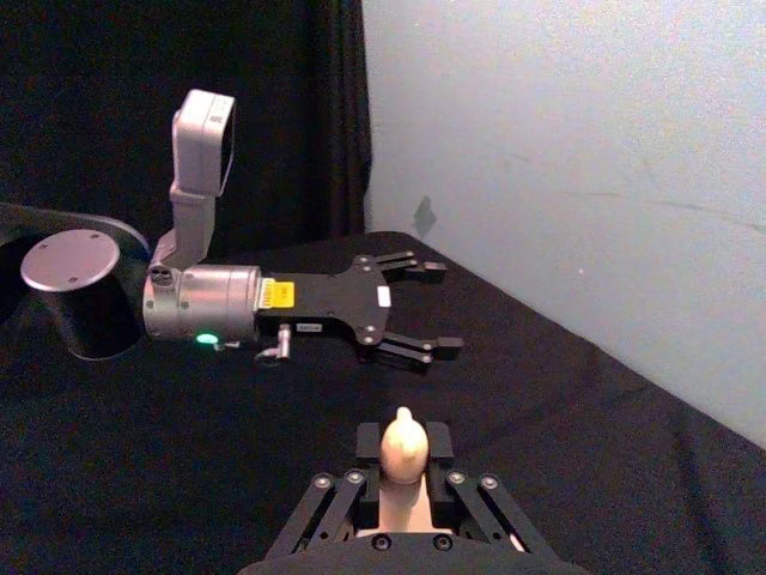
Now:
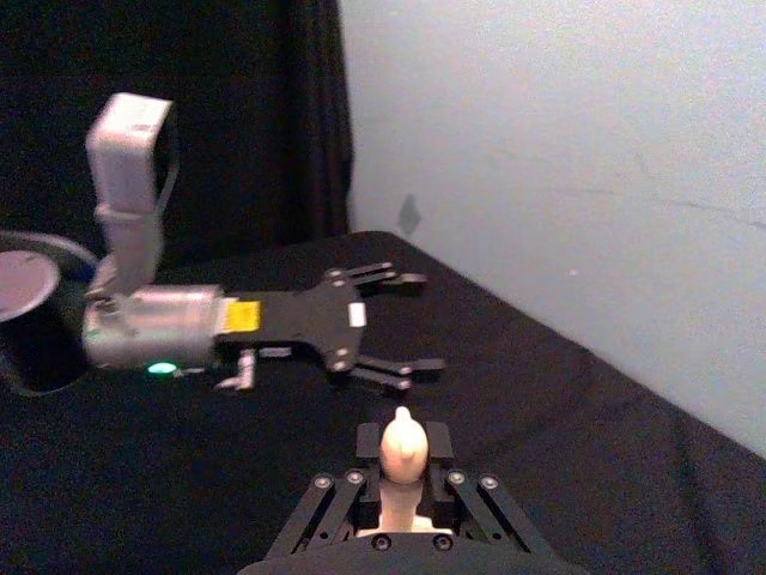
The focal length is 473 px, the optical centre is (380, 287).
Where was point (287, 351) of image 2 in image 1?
[319, 328]
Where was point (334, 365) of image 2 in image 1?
[364, 340]
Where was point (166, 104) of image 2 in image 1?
[233, 100]
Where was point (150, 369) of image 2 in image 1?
[197, 339]
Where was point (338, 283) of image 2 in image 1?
[366, 268]
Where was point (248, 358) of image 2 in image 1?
[286, 331]
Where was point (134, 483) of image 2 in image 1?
[172, 448]
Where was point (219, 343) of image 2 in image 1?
[259, 317]
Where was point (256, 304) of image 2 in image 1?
[293, 284]
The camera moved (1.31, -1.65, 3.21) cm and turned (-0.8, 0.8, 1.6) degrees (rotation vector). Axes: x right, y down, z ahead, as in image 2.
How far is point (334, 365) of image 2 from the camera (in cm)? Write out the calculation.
Match in image 1: (364, 340)
Lens distortion: small
Corrected for the turn = (364, 340) rotated by (0.8, -0.8, -1.6) degrees = (359, 334)
Disparity in y = 334 - 365 = -31 px
Pixels from centre = 334 - 287 = 47 px
Depth = (focal length * move down - pixels from centre * move ahead) / disparity = (473 * (-1.65) - 47 * 3.21) / (-31) = (-780.45 - 150.87) / (-31) = -931.32 / (-31) = 30.0 cm
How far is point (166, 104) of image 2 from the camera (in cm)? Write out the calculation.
Match in image 1: (233, 100)
Lens distortion: small
Corrected for the turn = (233, 100) rotated by (0.8, -0.8, -1.6) degrees = (220, 96)
Disparity in x = 220 - 166 = 54 px
Pixels from centre = 220 - 380 = -160 px
Depth = (focal length * move right - pixels from centre * move ahead) / disparity = (473 * 1.31 - (-160) * 3.21) / 54 = (619.63 - (-513.6)) / 54 = 1133.23 / 54 = 21.0 cm
